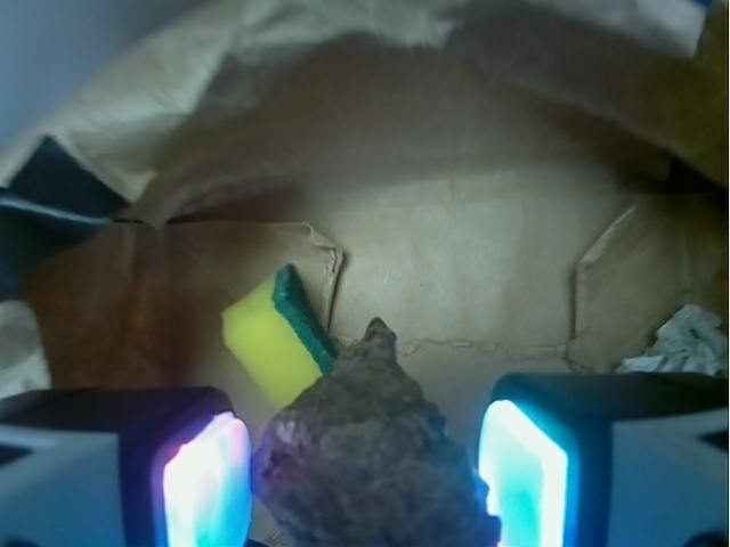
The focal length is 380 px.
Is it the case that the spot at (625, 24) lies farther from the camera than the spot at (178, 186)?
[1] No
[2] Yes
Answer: 1
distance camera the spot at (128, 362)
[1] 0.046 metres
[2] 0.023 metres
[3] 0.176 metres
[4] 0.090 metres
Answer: 3
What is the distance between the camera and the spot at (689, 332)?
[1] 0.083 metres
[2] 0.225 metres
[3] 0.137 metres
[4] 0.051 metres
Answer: 3
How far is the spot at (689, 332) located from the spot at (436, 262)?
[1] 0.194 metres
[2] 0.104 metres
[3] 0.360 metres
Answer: 2
